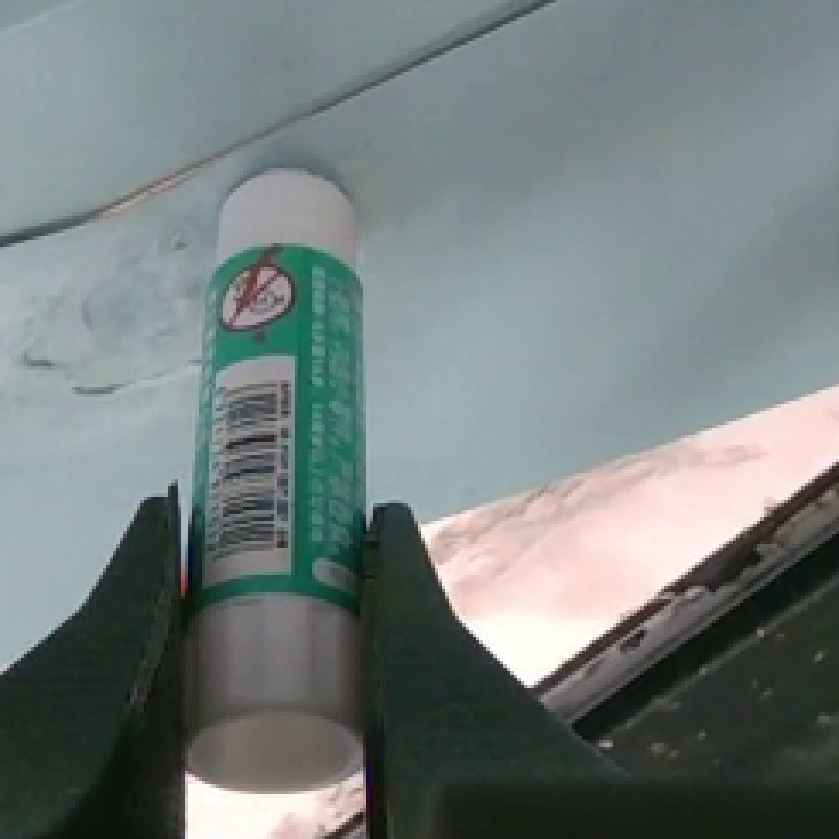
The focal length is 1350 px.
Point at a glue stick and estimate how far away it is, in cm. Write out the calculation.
Position in the image: (275, 535)
Opposite edges: (197, 481), (365, 484)
Size in pixels = √((365 - 197)² + (484 - 481)²) = 168 px
Real size ≈ 1.8 cm
Depth = focal length × real size / size in pixels = 1350 × 1.8 / 168 = 14.5 cm
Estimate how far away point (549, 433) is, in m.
0.217
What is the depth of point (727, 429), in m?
0.224
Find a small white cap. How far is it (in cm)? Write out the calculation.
Position in the image: (275, 662)
Opposite edges: (273, 597), (273, 792)
Size in pixels = 792 - 597 = 195 px
Real size ≈ 1.9 cm
Depth = focal length × real size / size in pixels = 1350 × 1.9 / 195 = 13.2 cm
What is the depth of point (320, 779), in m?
0.131
